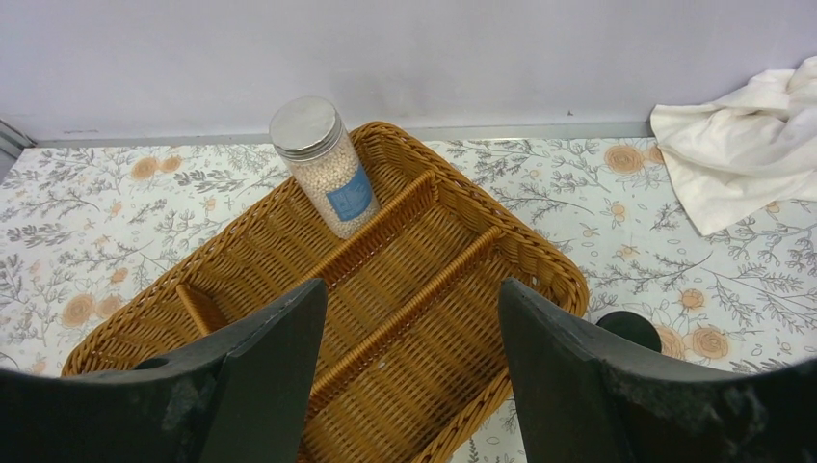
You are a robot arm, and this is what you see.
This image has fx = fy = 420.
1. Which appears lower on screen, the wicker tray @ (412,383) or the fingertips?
The wicker tray @ (412,383)
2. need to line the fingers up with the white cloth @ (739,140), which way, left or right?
Right
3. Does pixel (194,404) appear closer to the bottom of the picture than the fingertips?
Yes
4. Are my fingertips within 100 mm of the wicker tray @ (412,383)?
No
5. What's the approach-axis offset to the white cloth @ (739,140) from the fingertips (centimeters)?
25.9 cm
